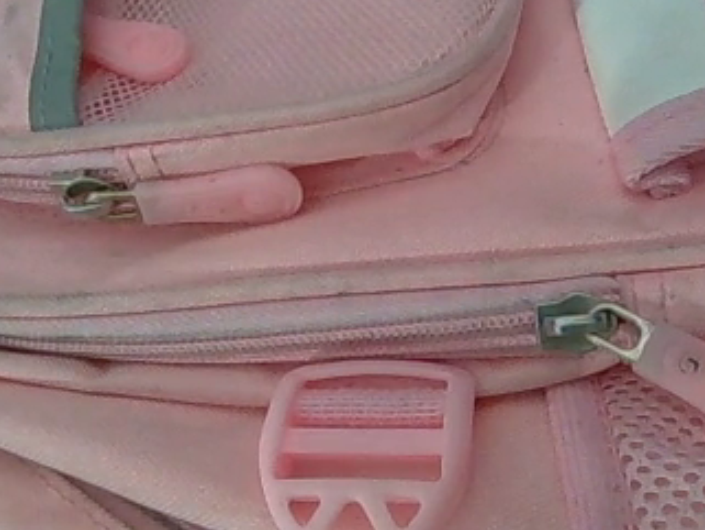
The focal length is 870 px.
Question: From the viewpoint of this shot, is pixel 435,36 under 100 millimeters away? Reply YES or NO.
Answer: NO

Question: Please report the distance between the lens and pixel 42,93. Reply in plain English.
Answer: In camera coordinates, pixel 42,93 has a depth of 169 millimeters.

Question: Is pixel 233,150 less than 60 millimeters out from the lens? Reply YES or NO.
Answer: NO

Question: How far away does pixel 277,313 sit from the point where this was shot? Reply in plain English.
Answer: The depth at pixel 277,313 is 153 millimeters.

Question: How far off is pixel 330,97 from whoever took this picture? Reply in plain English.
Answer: Measured from the camera, pixel 330,97 is 156 millimeters away.

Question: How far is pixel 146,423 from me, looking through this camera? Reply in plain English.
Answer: Looking through the camera, pixel 146,423 is about 154 millimeters away.

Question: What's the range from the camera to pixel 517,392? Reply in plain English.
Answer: Pixel 517,392 appears at a camera distance of 146 millimeters.

